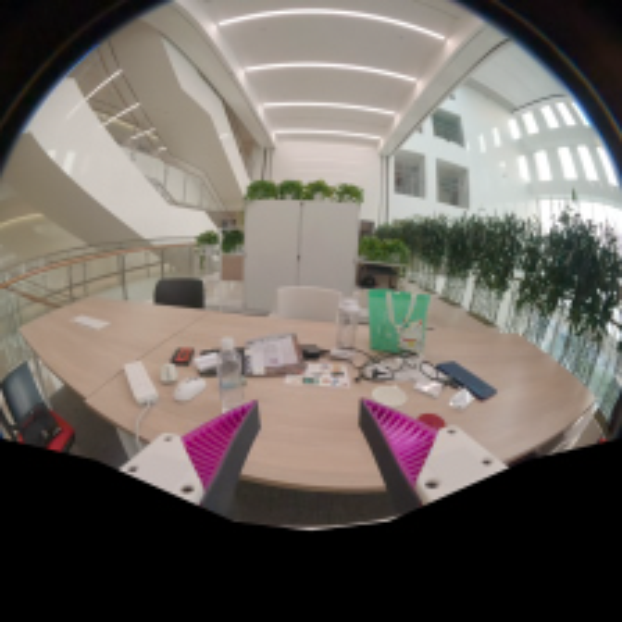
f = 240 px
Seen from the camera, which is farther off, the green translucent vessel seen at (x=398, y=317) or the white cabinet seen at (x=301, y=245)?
white cabinet
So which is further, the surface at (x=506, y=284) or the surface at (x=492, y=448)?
surface at (x=506, y=284)
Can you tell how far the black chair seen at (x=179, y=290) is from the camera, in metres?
1.72
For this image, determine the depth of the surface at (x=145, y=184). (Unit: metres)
2.88
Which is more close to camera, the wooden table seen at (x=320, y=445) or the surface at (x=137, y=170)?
wooden table seen at (x=320, y=445)
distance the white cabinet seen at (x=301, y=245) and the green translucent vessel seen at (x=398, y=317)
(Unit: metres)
2.51
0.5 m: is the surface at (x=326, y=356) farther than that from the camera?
yes
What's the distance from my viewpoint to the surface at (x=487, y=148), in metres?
2.98
